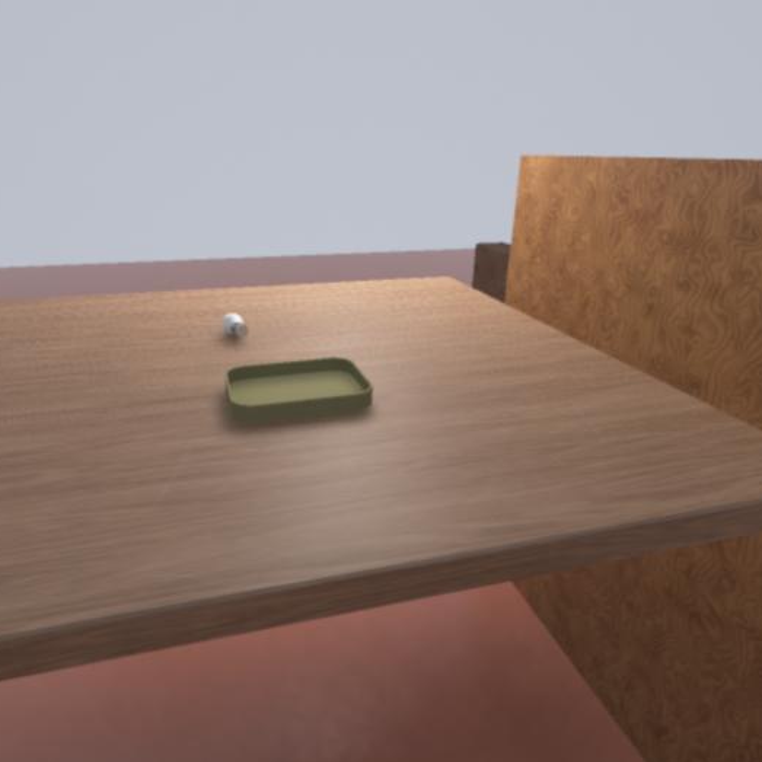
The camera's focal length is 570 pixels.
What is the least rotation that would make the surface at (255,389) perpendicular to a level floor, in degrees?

90

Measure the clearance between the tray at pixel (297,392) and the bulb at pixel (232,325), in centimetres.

13

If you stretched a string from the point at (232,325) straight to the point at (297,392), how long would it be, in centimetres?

20

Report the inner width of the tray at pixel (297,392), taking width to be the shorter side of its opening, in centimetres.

10

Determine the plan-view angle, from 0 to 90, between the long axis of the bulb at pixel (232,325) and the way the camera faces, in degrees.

35

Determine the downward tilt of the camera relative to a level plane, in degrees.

22

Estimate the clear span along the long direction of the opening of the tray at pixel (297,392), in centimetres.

13

